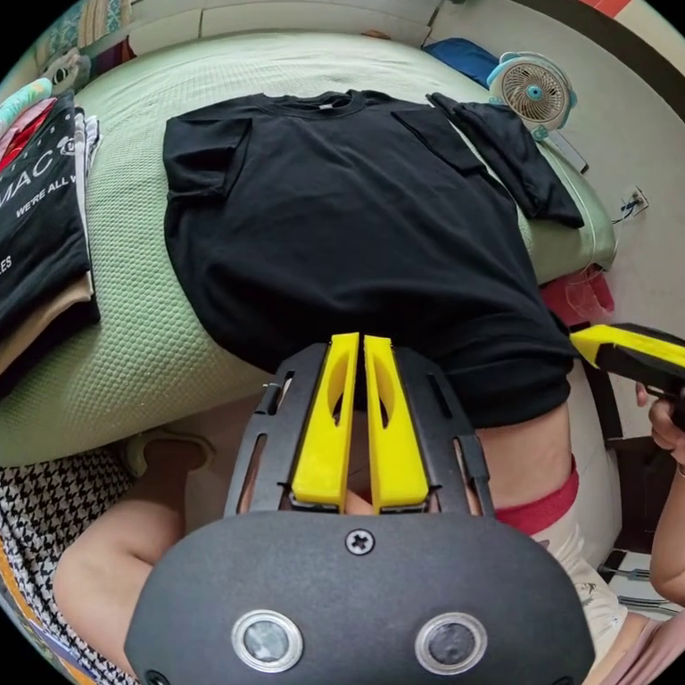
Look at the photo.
distance from camera to the spot at (478, 405)? Use a full sentence.
Answer: From where the picture was taken, the spot at (478, 405) is about 20.8 cm away.
Could you tell me how far apart the spot at (150, 423) and the spot at (387, 191) really are? Use a full sentence.
Answer: The straight-line distance between the spot at (150, 423) and the spot at (387, 191) is 43.3 cm.
Say the depth of the spot at (342, 166). Use a full sentence.
Answer: By my estimate, the spot at (342, 166) is 31.1 cm from the camera.
